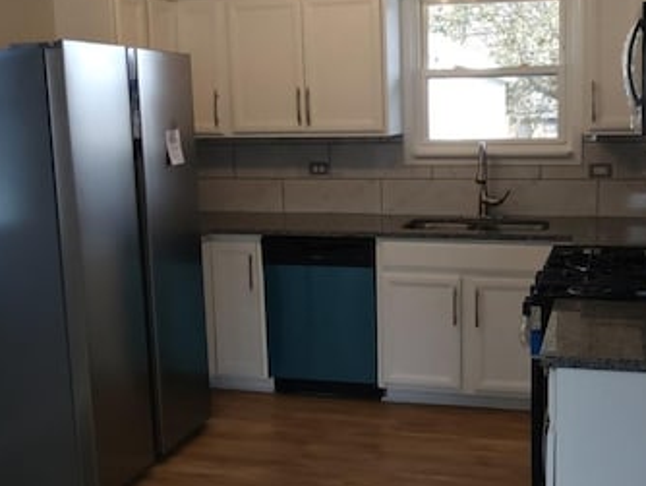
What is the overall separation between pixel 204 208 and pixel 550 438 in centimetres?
329

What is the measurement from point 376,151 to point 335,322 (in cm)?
102

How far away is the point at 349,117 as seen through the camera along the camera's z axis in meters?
4.09

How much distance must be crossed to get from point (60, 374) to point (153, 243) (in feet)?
2.07

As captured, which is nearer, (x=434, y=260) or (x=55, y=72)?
(x=55, y=72)

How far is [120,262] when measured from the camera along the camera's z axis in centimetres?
312

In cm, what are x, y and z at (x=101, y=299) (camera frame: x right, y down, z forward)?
(-82, 21, 302)

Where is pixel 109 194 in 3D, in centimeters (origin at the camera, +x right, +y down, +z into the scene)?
(-79, -18, 302)

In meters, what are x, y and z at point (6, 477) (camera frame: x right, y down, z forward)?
(-1.20, 0.89, 3.14)

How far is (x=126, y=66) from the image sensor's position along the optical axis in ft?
10.2

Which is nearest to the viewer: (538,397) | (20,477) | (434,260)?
(538,397)

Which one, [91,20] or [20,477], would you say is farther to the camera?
[91,20]

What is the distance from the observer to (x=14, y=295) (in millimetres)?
2976

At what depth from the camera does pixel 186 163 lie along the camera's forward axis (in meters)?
3.52

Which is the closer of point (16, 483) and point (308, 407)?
point (16, 483)

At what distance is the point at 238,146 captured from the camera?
4.67 m

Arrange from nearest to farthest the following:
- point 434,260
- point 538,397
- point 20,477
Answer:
1. point 538,397
2. point 20,477
3. point 434,260

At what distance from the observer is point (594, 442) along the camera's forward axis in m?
1.82

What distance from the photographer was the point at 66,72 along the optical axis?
2774mm

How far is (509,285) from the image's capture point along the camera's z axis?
144 inches

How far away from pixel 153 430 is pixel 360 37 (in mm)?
2130

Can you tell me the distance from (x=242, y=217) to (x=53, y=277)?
1709 millimetres

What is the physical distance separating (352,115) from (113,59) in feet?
4.68
